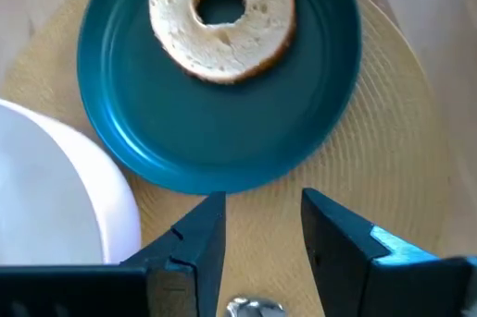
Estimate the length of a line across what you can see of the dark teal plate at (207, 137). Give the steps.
Actual size ≈ 18.9 cm
Opposite edges: (81, 89), (352, 89)
Apparent size = 352 − 81 = 271 px
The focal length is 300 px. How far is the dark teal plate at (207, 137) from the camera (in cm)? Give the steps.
Distance from the camera = focal length × actual size ÷ apparent size = 300 × 18.9 ÷ 271 = 20.9 cm
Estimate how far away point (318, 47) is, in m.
0.207
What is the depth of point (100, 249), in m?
0.147
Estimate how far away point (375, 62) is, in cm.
21.0
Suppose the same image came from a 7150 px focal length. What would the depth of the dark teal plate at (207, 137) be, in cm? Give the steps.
Distance from the camera = focal length × actual size ÷ apparent size = 7150 × 18.9 ÷ 271 = 498.7 cm
